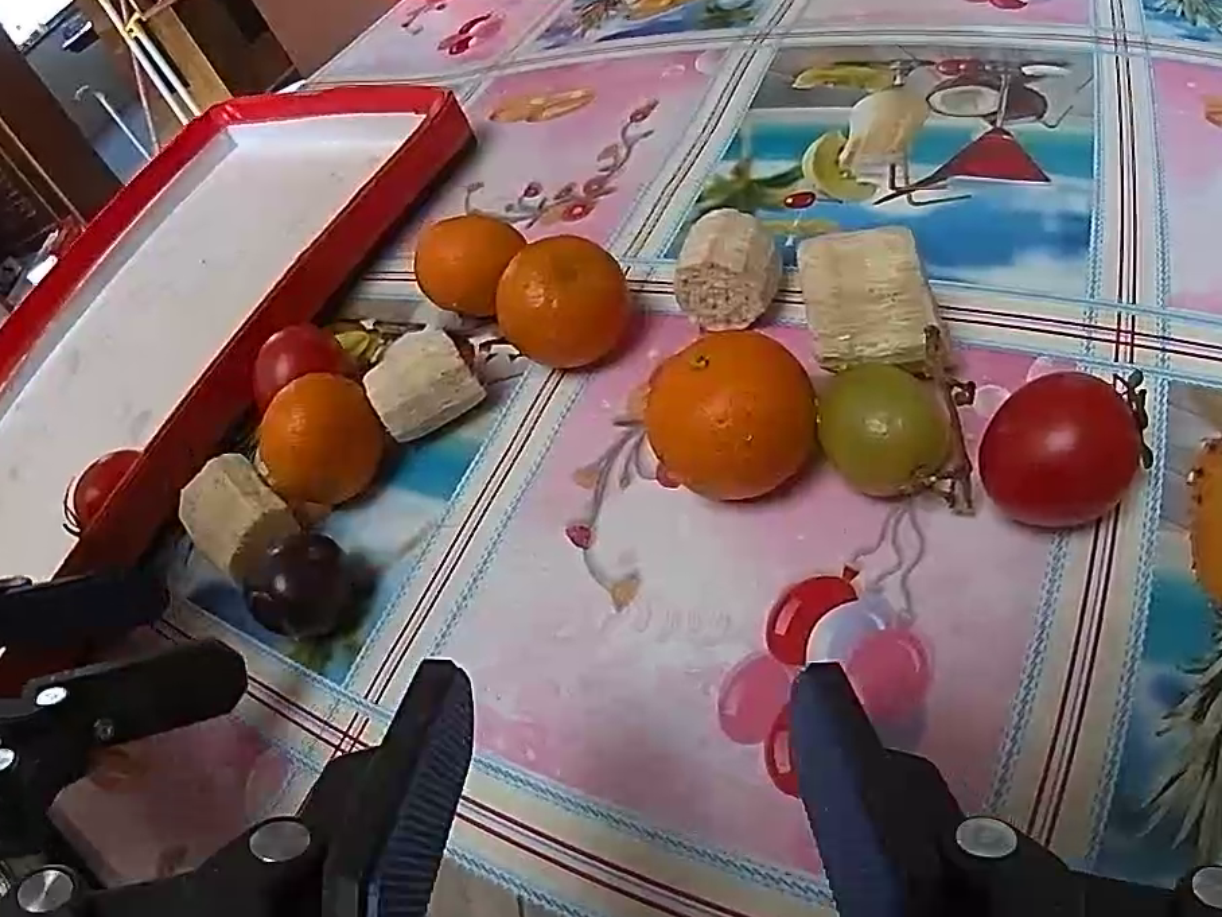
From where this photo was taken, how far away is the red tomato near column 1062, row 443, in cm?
13.6 centimeters
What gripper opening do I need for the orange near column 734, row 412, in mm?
36 millimeters
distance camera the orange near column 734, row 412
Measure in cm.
16.3 centimeters
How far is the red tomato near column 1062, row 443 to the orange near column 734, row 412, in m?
0.064 meters
